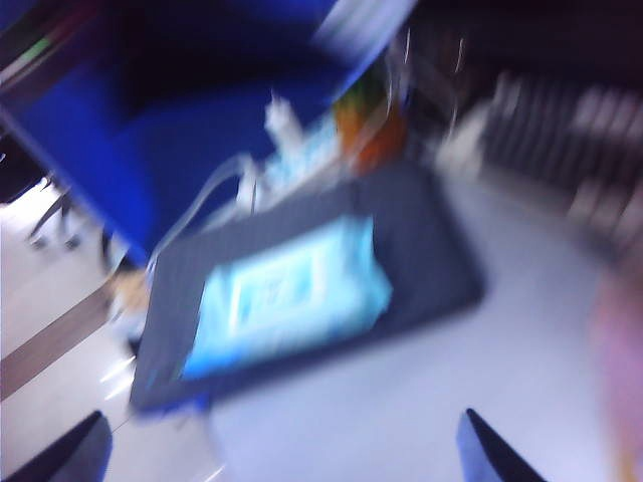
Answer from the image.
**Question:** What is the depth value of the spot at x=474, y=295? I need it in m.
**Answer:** Roughly 0.456 m.

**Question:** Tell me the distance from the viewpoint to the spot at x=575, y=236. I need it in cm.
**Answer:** Looks like 47.0 cm.

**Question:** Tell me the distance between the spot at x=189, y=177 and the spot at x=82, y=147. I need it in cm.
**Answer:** Best guess: 16.1 cm.

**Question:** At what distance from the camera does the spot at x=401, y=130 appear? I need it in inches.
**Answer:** That's 25.3 in.

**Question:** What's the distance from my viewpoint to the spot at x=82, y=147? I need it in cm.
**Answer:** 63.0 cm.

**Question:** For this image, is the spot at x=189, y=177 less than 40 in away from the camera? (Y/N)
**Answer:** Y

